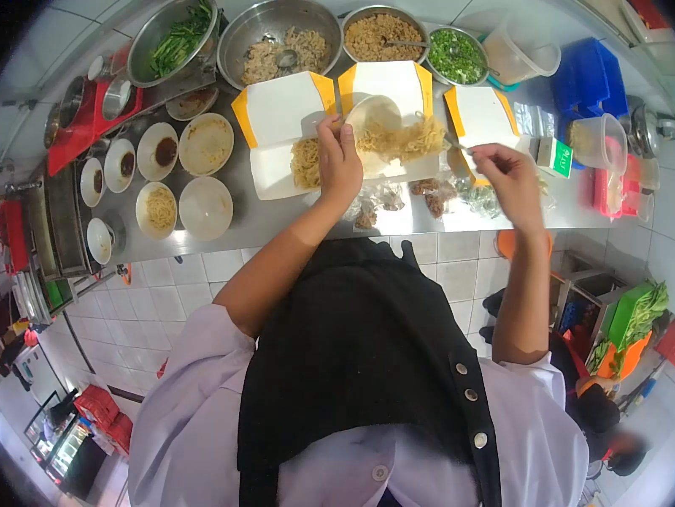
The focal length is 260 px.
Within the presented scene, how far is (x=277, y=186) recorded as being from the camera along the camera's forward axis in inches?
23.02

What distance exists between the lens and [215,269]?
1559mm

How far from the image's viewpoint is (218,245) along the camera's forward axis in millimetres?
653

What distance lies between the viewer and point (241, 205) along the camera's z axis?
622 mm

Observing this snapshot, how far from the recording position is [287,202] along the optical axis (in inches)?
23.95

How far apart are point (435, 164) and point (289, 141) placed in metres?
0.341

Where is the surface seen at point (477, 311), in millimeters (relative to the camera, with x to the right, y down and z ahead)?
(1021, 420, 1665)

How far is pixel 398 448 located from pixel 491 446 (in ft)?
0.286

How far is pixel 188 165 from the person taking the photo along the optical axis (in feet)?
1.819

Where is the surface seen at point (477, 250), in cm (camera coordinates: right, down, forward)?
(89.5, -2.9, 150.2)

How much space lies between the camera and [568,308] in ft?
3.259

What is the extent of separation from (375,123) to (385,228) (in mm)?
263

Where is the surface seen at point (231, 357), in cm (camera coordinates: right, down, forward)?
(-12.5, 11.9, 26.9)

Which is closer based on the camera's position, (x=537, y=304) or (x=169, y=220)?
(x=537, y=304)

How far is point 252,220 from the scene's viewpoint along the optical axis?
2.063ft

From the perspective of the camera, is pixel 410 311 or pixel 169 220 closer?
pixel 410 311

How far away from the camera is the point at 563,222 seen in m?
0.719

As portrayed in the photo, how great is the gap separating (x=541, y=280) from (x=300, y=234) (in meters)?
0.385

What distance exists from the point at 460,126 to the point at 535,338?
19.33 inches

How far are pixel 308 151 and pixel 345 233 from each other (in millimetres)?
218
